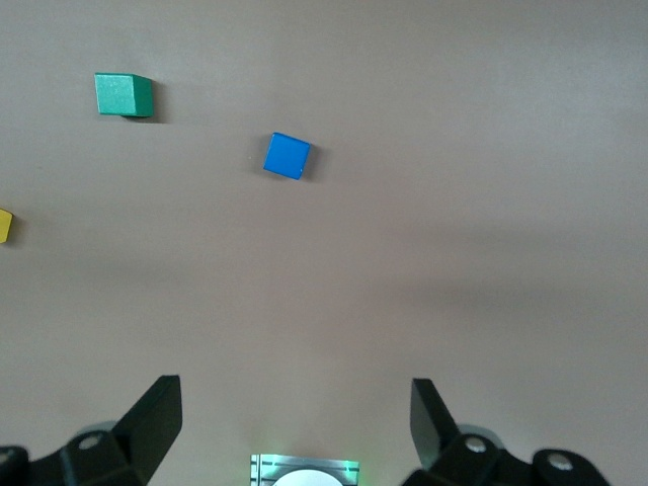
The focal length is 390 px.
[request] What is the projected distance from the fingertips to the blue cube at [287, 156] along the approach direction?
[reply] Along the gripper's pointing direction, the blue cube at [287, 156] lies ahead of the fingertips by 14.3in.
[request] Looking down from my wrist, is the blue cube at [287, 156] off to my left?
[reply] yes
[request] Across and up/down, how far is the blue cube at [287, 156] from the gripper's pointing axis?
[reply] The sideways and vertical offset from the gripper's axis to the blue cube at [287, 156] is 1.5in to the left and 5.2in up.
